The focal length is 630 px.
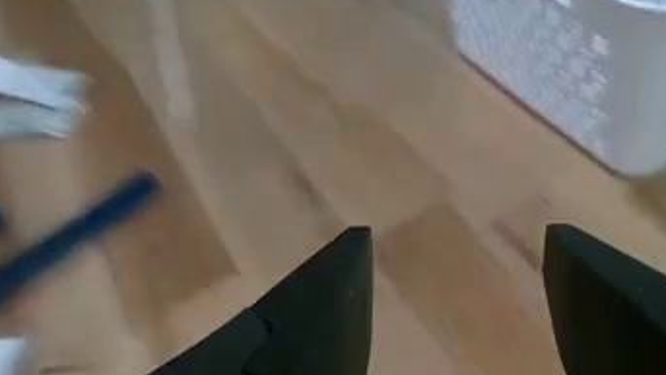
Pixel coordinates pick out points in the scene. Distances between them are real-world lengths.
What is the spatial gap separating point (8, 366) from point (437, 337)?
154 mm

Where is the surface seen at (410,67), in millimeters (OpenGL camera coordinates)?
(40, 61, -311)

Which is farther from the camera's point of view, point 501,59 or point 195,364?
point 501,59

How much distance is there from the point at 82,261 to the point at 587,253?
23.1cm

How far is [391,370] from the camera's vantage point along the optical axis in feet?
0.690

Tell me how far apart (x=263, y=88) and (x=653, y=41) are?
0.646ft

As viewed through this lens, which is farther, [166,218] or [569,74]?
[166,218]

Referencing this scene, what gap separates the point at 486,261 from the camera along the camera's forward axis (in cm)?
22.8

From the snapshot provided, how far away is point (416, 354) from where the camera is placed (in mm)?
212

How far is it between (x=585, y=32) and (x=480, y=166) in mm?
78

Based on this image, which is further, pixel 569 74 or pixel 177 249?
pixel 177 249

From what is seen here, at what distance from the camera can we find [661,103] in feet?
0.653

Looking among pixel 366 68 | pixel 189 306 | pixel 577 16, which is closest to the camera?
pixel 577 16

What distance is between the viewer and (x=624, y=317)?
73 millimetres

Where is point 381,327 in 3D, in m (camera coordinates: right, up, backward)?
(0.018, -0.048, -0.222)

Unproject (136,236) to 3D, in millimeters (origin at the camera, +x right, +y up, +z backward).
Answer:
(-80, -20, -275)

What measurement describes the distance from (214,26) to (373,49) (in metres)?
0.103

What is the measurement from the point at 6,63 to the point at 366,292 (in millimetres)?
357

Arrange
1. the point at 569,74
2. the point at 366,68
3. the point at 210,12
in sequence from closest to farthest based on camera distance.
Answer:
the point at 569,74 < the point at 366,68 < the point at 210,12

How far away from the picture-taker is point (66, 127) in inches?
13.18

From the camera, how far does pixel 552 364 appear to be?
19.8cm

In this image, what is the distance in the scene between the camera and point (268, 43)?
349mm

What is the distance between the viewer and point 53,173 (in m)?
0.313
